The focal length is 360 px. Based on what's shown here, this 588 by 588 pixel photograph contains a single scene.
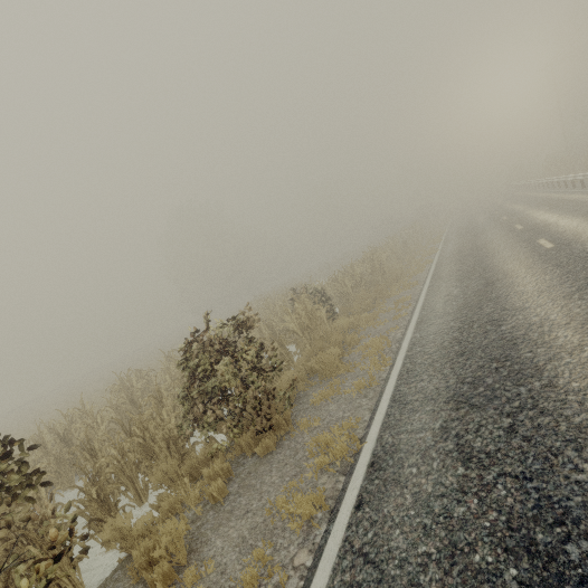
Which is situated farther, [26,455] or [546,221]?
[546,221]

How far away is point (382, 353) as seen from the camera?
8.22 m

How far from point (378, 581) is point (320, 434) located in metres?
3.23

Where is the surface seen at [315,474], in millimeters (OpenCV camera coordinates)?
(293, 2506, 4841)

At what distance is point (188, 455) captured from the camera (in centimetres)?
695

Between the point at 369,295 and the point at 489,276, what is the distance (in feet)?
16.1

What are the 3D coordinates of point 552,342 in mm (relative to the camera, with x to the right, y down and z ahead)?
(3719, 722, 5360)

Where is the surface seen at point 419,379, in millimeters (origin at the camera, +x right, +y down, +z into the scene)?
(2112, 1466, 6116)

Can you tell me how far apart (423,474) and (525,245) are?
1111 cm

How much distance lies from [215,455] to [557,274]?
8236 millimetres

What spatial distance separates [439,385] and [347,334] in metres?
5.79

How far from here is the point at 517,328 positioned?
6.36 m

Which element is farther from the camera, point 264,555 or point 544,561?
point 264,555

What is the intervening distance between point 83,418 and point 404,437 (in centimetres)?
1047

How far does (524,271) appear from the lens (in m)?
9.50

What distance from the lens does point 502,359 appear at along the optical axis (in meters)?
5.52

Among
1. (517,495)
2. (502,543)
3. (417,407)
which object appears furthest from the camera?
(417,407)

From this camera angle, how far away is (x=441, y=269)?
592 inches

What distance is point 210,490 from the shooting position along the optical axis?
527cm

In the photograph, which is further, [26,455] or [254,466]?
[254,466]

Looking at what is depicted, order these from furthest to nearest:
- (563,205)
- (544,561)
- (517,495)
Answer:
1. (563,205)
2. (517,495)
3. (544,561)

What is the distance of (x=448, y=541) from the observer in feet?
9.61
